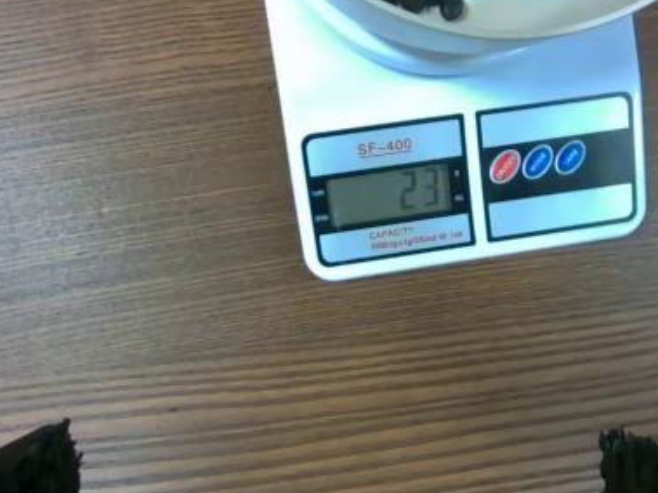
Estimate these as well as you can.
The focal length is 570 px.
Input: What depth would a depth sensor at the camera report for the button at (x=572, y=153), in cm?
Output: 23.9 centimeters
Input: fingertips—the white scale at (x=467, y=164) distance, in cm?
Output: 16.8 centimeters
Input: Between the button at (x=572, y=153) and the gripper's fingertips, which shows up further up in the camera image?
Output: the button at (x=572, y=153)
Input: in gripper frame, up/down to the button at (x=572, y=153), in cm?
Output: 0.8 centimeters up
